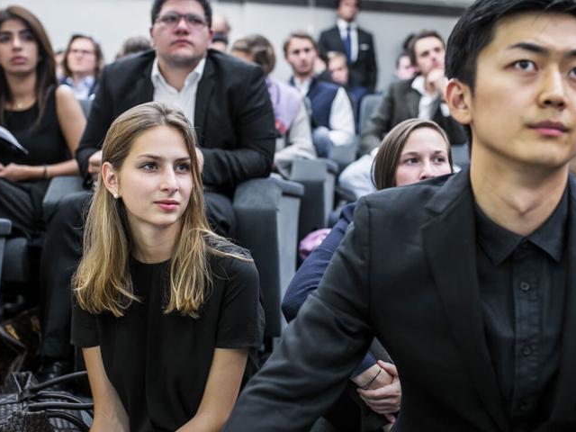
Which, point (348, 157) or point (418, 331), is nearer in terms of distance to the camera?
point (418, 331)

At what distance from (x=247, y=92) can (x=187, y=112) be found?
211 millimetres

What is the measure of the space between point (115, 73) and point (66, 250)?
2.14ft

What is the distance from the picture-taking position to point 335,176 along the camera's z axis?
419cm

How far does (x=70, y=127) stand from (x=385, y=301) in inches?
89.2

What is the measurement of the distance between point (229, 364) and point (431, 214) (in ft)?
2.50

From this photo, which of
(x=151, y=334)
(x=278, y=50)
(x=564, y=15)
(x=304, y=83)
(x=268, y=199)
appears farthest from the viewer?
(x=278, y=50)

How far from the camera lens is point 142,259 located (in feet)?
6.31

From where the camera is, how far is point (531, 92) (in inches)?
43.8

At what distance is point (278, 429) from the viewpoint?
118 cm

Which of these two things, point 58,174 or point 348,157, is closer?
point 58,174

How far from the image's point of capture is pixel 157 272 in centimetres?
188

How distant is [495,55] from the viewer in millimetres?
1152

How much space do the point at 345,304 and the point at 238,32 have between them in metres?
6.98

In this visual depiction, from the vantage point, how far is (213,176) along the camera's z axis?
2787 mm

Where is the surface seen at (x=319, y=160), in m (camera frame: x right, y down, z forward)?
(0.13, -0.22, 3.67)

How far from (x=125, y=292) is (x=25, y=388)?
1.34 ft

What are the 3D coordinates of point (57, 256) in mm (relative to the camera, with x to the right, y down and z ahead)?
(-676, 117, 2709)

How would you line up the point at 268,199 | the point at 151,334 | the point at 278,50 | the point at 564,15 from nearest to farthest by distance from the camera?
the point at 564,15
the point at 151,334
the point at 268,199
the point at 278,50

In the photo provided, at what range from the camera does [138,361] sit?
188 cm

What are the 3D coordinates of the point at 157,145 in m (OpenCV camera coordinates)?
(-0.28, -0.15, 1.96)

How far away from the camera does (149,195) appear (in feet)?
6.30

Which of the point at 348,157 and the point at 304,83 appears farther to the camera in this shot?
the point at 304,83
